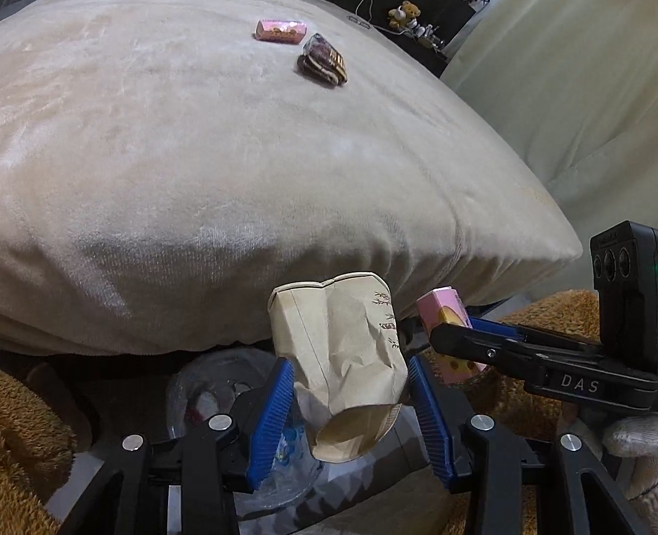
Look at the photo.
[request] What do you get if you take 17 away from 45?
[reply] 28
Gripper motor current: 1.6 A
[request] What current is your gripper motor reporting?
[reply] 1.6 A
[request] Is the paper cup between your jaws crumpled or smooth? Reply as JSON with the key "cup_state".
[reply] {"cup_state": "crumpled"}
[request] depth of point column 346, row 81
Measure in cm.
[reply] 28.9cm
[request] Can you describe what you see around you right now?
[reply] I'm beside a bed with a plain, soft cream cover, and a paper cup is between my blue-padded jaws above a bin lined with clear plastic. Another gripper on the right is holding a small pink box, and two small packets lie on the bed. A teddy bear sits on a dark surface in the background, near a pale curtain-like cloth.
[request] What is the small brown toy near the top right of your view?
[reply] A teddy bear
